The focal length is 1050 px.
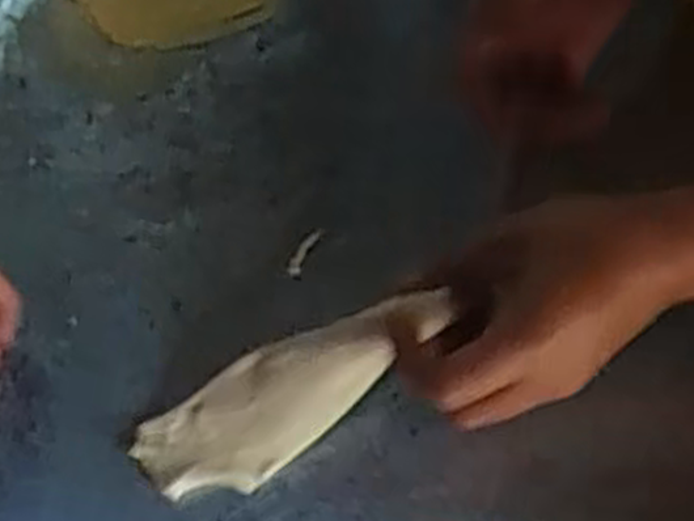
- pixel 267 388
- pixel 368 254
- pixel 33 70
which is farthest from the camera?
pixel 33 70

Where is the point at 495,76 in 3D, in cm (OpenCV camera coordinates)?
(8.6, -10.7, 61.0)

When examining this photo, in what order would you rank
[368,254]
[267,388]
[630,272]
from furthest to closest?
1. [368,254]
2. [267,388]
3. [630,272]

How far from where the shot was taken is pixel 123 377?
56.3 cm

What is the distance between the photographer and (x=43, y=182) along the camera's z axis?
24.33 inches

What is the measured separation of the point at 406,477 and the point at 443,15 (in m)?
0.284

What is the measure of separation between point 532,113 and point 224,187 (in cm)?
18.3

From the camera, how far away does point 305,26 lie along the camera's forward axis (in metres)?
0.673

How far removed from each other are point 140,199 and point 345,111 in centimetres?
13.4

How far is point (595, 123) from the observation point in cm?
58.2

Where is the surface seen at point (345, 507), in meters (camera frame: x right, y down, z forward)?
(-0.001, 0.124, 0.534)

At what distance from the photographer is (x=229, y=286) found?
1.936 ft

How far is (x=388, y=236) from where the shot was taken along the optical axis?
1.944 ft

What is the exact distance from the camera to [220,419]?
535 millimetres

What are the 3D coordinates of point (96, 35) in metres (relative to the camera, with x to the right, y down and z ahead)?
(-0.163, -0.146, 0.667)

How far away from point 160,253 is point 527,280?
0.734 feet

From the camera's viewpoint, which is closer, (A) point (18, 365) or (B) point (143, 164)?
(A) point (18, 365)

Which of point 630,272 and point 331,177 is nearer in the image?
point 630,272

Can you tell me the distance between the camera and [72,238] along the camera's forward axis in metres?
0.601

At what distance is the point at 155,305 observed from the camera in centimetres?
58.6

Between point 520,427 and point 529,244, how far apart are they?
12.9 centimetres

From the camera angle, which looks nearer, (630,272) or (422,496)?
(630,272)

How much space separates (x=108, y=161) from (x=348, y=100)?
151 mm
